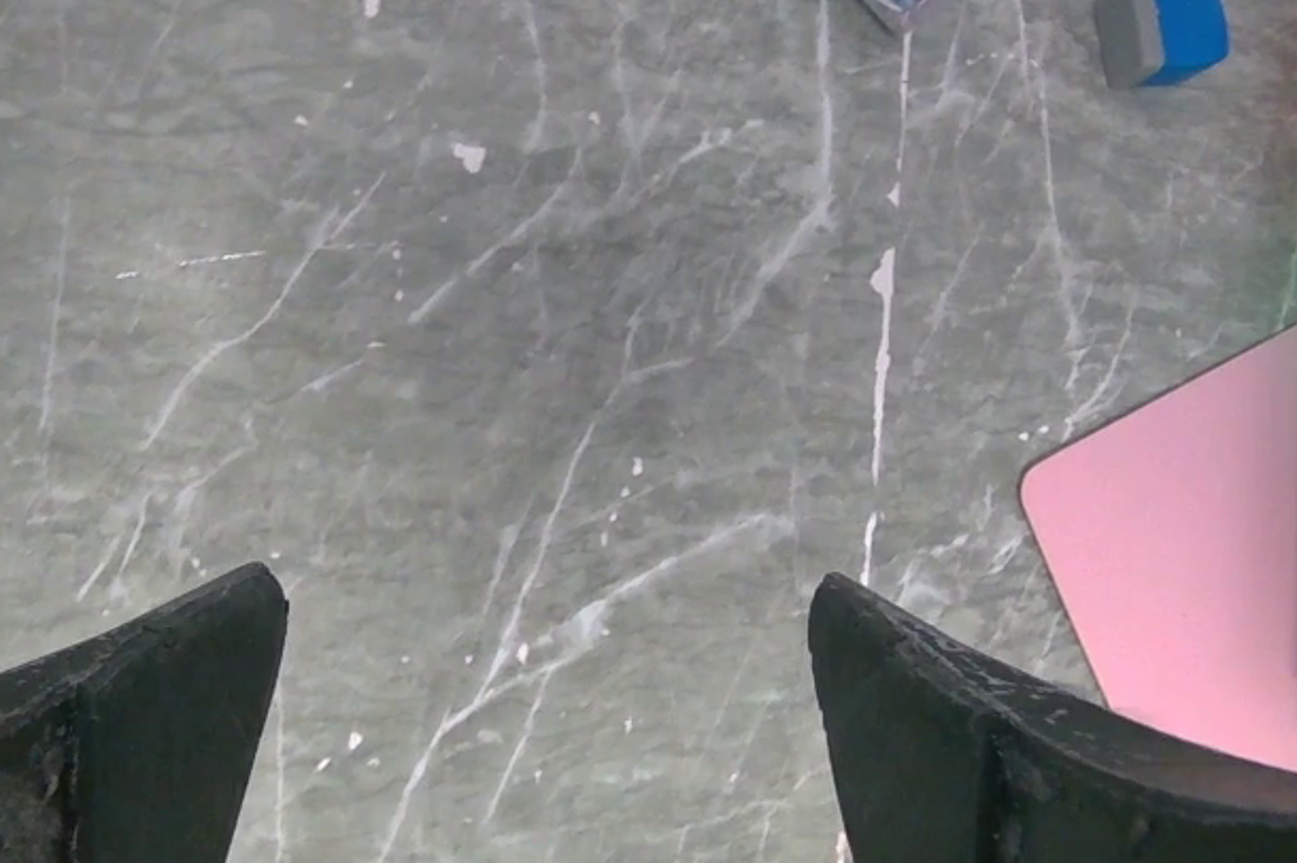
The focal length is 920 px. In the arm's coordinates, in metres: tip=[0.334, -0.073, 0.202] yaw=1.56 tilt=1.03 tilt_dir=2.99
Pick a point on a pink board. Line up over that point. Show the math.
Pink board: at (1181, 517)
Spot straight below the gripper: (441, 588)
Gap right in the picture ≈ 0.325 m
Gap up in the picture ≈ 0.035 m
Picture right, in the arm's axes = (cos(yaw), sin(yaw)) = (cos(1.56), sin(1.56)) = (0.011, 1.000)
Picture up, in the arm's axes = (-sin(yaw), cos(yaw)) = (-1.000, 0.011)
Move = gap right × picture right + gap up × picture up = 0.325 × (0.011, 1.000) + 0.035 × (-1.000, 0.011) = (-0.031, 0.325) m
Goal = tip + move = (0.334, -0.073) + (-0.031, 0.325) = (0.303, 0.252) m
Length of the move = √((-0.031)² + 0.325²) = 0.326 m
Already lined up (within 0.02 m)? 0.326 ≥ 0.02, so no
